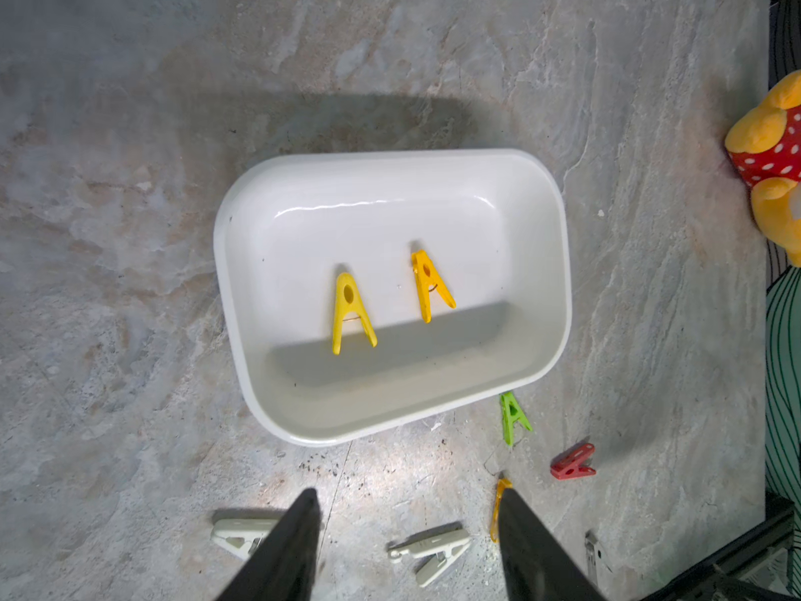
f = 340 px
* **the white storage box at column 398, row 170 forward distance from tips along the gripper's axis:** 0.18 m.
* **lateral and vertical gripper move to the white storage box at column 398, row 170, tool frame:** 0.01 m left; 0.06 m up.
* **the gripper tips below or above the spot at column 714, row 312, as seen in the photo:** Below.
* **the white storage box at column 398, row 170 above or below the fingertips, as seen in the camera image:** Above.
